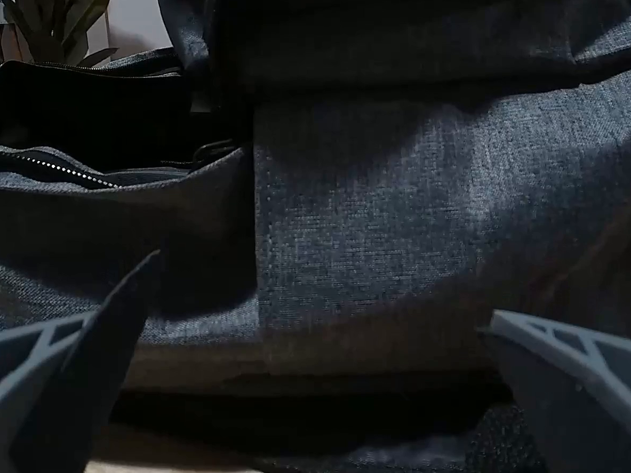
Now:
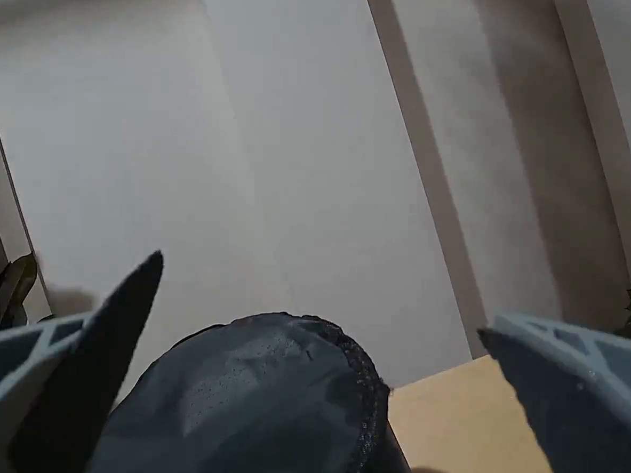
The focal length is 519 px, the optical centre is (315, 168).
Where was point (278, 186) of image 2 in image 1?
out of view
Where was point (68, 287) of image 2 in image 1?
[130, 33]
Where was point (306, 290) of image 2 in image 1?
hidden
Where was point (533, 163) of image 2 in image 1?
hidden
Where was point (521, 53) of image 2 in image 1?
out of view
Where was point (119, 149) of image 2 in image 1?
out of view
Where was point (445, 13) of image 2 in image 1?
out of view
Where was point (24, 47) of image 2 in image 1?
out of view
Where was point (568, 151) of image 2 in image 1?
out of view
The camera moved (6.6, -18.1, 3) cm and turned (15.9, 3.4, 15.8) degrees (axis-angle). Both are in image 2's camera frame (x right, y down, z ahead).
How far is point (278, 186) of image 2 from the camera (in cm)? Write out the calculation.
Match in image 1: out of view, so can't triangulate
Estimated depth ≈ 159.5 cm
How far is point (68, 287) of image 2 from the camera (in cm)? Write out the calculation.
Match in image 1: (130, 33)
Lens distortion: too large to triangulate
Estimated depth ≈ 168.9 cm
